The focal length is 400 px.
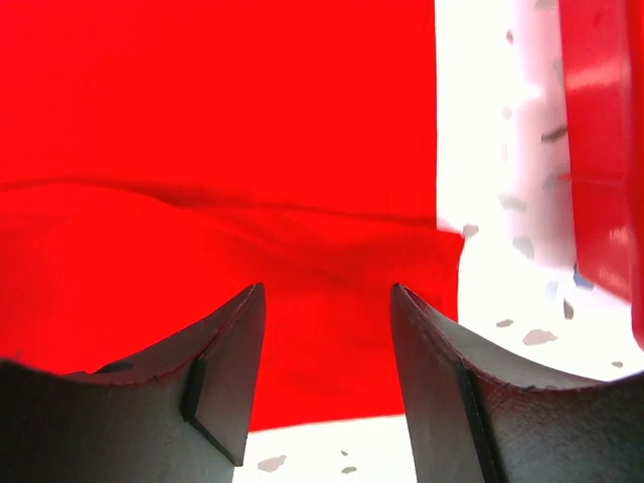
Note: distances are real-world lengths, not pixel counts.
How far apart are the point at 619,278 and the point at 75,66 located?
26.8 cm

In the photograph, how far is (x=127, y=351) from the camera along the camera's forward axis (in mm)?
221

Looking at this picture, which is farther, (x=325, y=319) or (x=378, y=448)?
(x=378, y=448)

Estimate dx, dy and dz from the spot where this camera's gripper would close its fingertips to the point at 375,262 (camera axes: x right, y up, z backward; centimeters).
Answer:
(2.6, 1.0, -6.3)

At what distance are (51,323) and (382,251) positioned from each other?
18.7cm

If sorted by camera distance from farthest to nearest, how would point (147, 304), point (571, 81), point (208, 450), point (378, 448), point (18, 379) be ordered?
point (378, 448) > point (147, 304) > point (571, 81) > point (208, 450) > point (18, 379)

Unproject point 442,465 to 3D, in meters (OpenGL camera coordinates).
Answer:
(0.024, -0.046, -0.083)

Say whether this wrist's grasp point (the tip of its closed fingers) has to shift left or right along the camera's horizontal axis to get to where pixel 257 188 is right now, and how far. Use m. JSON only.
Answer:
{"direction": "left", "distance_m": 0.036}

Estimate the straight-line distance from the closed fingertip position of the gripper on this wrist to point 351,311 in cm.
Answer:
7.2

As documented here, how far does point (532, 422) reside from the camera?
5.0 centimetres

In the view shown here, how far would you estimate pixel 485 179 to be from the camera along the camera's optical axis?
207mm

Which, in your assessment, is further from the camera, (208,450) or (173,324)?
(173,324)

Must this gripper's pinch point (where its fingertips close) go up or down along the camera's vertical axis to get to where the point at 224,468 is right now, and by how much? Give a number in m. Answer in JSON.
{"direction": "down", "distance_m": 0.035}

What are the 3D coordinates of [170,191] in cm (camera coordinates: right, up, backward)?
(-8.3, 2.9, -20.5)

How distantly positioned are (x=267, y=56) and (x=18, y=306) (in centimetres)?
19.0

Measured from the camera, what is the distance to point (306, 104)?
0.197m

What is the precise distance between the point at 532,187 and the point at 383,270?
9.0cm

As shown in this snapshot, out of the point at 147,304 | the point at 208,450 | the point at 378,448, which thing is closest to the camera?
the point at 208,450

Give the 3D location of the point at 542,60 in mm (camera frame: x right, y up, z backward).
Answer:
(106, 93, -195)

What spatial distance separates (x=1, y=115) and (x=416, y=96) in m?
0.207

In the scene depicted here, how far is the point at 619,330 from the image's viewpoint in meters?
0.225

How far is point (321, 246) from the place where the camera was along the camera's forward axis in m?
0.211

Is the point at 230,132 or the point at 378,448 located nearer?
the point at 230,132

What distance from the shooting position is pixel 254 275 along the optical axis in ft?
0.698

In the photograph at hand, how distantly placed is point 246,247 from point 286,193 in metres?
0.036

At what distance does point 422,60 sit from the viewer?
194mm

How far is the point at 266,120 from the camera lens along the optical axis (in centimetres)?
19.8
